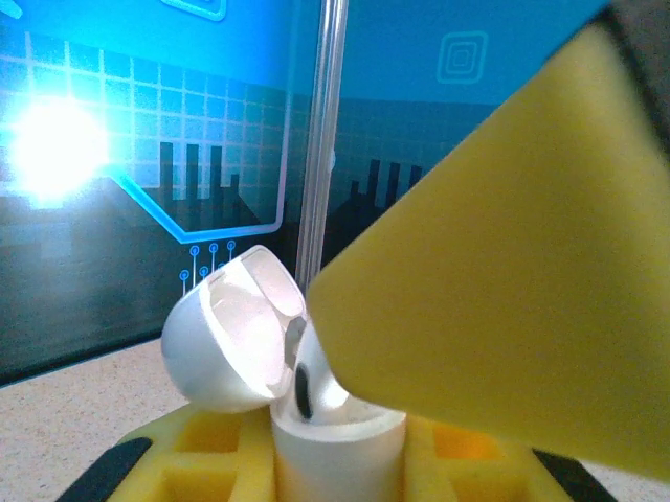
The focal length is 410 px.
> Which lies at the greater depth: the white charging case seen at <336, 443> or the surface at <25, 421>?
The surface at <25, 421>
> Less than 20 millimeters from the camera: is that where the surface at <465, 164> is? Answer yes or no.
No
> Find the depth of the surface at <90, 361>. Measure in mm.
About 549 millimeters
